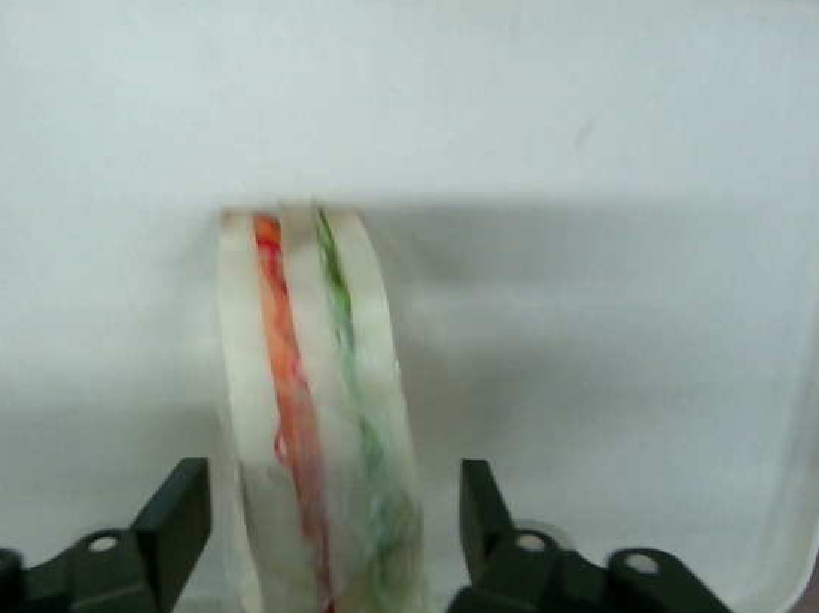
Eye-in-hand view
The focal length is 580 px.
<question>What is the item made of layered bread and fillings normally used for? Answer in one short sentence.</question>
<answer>It is normally eaten as a meal or snack.</answer>
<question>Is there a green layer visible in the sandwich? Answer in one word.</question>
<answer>Yes</answer>
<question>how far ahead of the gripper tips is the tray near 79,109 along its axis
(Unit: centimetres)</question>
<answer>4 centimeters.</answer>
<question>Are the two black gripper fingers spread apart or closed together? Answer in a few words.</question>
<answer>Spread apart</answer>
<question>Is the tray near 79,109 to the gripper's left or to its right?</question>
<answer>Left.</answer>
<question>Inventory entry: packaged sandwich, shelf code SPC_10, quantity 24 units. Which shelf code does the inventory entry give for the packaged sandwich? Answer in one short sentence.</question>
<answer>The shelf code is SPC_10.</answer>
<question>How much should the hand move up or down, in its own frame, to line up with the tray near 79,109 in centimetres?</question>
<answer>Up 11 centimeters.</answer>
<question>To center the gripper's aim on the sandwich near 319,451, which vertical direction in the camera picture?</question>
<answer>Up.</answer>
